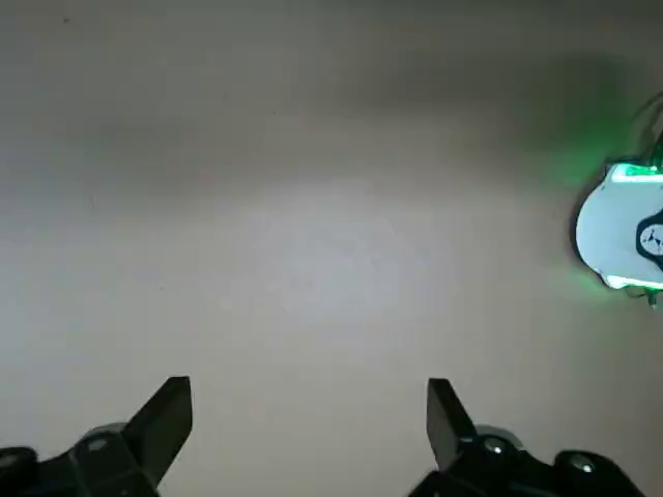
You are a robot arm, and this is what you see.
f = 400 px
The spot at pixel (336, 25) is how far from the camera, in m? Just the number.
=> 0.478
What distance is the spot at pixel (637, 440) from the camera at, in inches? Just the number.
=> 27.5
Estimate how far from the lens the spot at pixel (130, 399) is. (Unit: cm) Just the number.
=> 48.7
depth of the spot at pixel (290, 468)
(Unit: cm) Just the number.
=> 55.2
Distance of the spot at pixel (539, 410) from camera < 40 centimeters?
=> No.
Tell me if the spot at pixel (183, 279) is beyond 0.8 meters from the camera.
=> No.
